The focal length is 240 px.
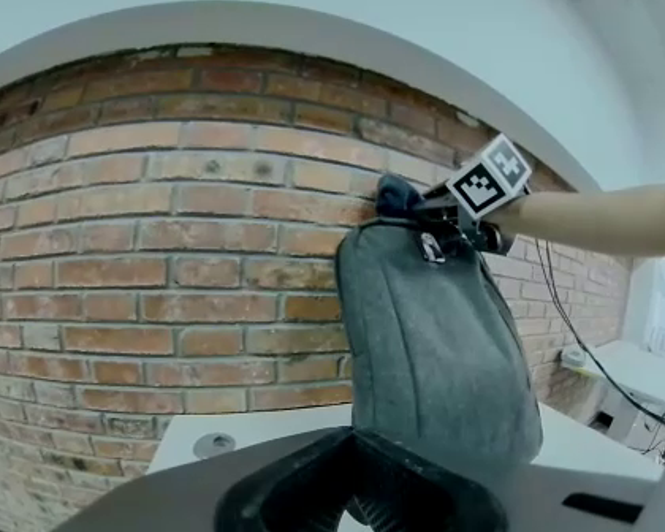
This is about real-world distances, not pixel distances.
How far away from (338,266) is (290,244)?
0.117 m

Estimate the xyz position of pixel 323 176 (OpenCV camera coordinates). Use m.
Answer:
(-0.016, -0.162, 0.430)

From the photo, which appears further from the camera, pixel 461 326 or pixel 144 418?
pixel 144 418

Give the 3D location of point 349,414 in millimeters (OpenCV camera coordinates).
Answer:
(30, 285, 400)

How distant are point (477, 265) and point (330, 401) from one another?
38.3 centimetres

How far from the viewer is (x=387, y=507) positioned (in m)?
0.061

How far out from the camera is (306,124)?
0.421 m

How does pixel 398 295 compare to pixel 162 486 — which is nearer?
pixel 162 486

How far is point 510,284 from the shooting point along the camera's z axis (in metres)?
0.570

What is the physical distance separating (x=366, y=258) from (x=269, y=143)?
26.9 centimetres

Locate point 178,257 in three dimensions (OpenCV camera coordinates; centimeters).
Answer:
(-25.4, -2.2, 36.3)

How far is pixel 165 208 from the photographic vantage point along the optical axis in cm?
35.9

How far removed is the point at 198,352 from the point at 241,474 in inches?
14.91

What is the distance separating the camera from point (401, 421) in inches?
7.36

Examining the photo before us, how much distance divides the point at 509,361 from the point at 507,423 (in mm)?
75

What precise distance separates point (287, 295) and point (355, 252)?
0.149 metres

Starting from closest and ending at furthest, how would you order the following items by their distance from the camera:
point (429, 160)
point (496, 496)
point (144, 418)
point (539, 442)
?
1. point (496, 496)
2. point (539, 442)
3. point (144, 418)
4. point (429, 160)

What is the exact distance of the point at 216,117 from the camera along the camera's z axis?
379 mm

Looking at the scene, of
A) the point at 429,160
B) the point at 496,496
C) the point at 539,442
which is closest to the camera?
the point at 496,496

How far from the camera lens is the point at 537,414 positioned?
0.218 metres

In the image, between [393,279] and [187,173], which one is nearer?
[393,279]

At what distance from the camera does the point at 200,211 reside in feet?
1.229

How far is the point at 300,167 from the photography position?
1.374 ft
